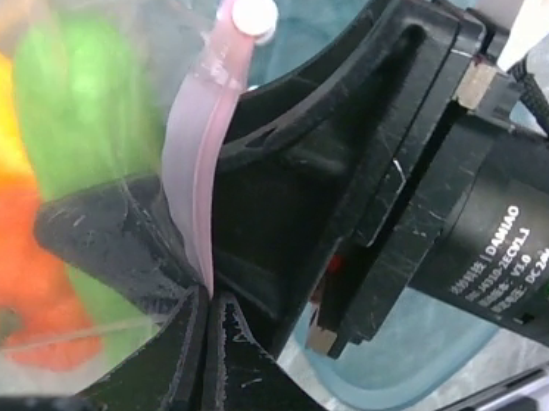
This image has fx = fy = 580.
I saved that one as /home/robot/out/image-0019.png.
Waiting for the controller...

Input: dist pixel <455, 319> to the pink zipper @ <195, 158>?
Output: 43.6 cm
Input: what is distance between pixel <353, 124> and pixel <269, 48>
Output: 30.0 cm
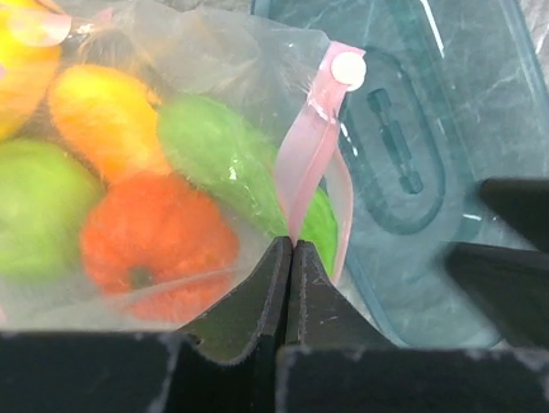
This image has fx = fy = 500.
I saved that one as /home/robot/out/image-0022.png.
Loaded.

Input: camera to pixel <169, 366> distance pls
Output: 3.7 cm
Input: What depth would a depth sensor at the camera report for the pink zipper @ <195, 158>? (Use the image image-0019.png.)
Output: 14.1 cm
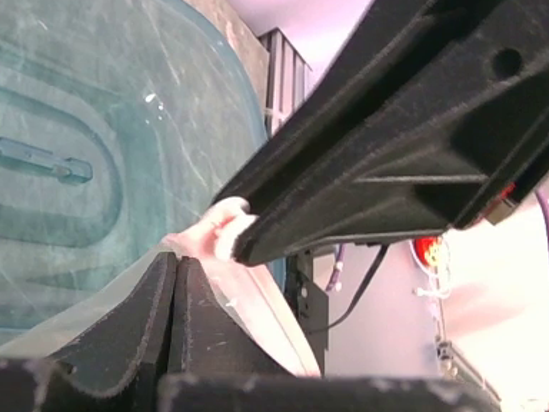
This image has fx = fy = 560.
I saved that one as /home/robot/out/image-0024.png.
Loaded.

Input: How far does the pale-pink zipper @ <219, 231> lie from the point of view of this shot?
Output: 14.7 cm
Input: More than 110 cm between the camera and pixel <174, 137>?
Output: No
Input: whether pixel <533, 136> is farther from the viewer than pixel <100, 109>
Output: No
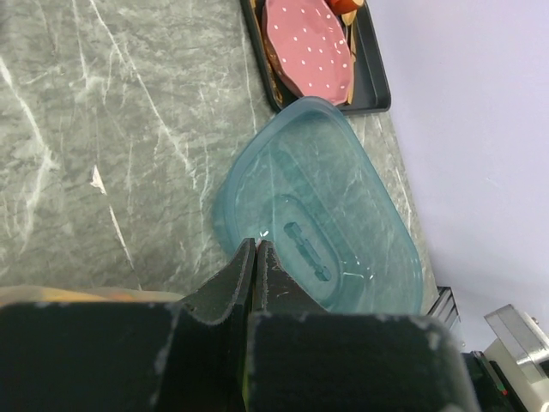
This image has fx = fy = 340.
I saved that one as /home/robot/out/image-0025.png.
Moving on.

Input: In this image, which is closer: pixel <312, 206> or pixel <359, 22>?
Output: Pixel <312, 206>
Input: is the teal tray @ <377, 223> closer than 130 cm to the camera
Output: Yes
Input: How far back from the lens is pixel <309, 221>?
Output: 48.2 cm
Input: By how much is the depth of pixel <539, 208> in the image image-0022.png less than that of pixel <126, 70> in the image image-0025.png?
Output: 12.1 cm
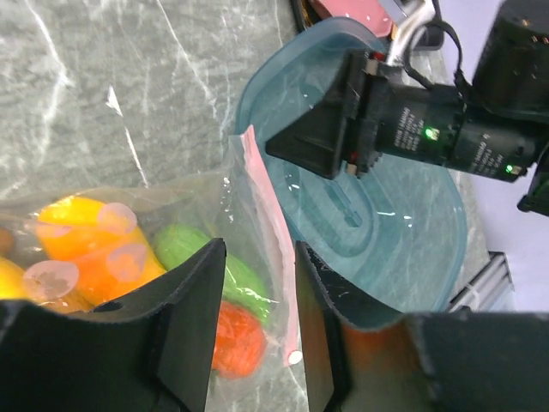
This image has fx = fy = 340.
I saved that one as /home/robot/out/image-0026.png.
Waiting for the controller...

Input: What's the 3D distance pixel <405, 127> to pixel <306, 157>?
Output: 8.5 cm
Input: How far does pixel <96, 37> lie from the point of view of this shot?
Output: 29.1 cm
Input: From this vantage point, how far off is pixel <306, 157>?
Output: 29.6 cm
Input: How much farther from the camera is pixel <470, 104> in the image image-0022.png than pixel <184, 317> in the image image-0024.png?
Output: 39.7 cm
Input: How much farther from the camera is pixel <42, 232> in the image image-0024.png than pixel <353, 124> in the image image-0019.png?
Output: 20.1 cm
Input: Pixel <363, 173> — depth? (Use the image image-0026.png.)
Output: 28.0 cm
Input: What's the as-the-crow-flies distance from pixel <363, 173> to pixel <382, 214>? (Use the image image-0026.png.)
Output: 23.2 cm
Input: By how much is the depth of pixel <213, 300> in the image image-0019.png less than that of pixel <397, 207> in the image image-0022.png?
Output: 33.0 cm
